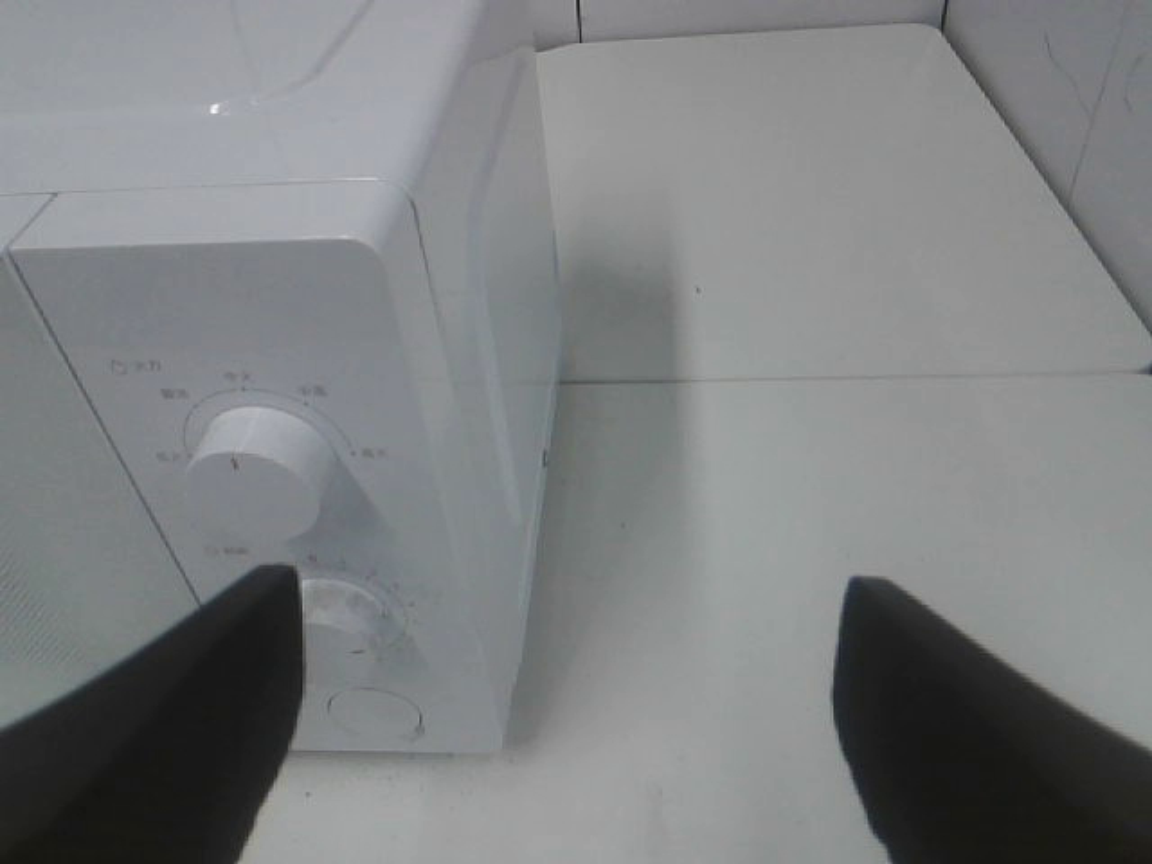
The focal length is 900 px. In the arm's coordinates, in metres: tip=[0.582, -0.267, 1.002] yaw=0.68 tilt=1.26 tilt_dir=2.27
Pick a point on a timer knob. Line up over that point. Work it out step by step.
Timer knob: pixel (261, 467)
Going straight down, the gripper lands: below the image
Offset right in the image ~ -0.083 m
Offset up in the image ~ 0.099 m
Image right, in the arm's axes = (cos(yaw), sin(yaw)) = (cos(0.68), sin(0.68)) = (0.778, 0.629)
Image up, in the arm's axes = (-sin(yaw), cos(yaw)) = (-0.629, 0.778)
Move = offset right * image right + offset up * image up = -0.083 * (0.778, 0.629) + 0.099 * (-0.629, 0.778) = (-0.127, 0.025) m
Goal = tip + move = (0.582, -0.267) + (-0.127, 0.025) = (0.455, -0.242) m
Distance to move = sqrt((-0.127)**2 + 0.025**2) = 0.129 m
Already lined up (within 0.02 m)? 0.129 >= 0.02, so no
